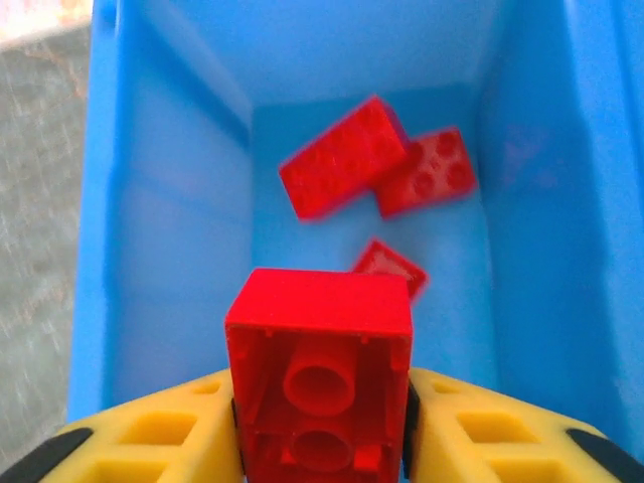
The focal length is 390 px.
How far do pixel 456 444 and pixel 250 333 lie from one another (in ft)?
0.12

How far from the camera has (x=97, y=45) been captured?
126mm

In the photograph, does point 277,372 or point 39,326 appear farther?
point 39,326

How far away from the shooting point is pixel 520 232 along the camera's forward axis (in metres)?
0.15

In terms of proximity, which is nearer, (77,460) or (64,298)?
(77,460)

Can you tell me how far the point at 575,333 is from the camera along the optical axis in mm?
106

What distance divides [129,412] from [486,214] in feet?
0.59

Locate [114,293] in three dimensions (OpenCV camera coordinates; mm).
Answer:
(-63, 16, 116)

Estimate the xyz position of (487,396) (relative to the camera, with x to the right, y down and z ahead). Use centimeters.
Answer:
(3.1, 3.0, 7.4)

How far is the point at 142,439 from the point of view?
0.224ft

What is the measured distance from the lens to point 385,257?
0.18 metres

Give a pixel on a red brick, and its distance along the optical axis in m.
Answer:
(321, 378), 0.073 m

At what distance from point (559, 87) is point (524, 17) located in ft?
0.13

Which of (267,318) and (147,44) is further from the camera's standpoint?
(147,44)

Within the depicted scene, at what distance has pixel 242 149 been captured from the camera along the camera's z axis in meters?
0.22

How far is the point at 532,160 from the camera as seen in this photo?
13.1cm

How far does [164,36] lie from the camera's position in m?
0.15

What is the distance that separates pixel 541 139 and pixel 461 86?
100 mm
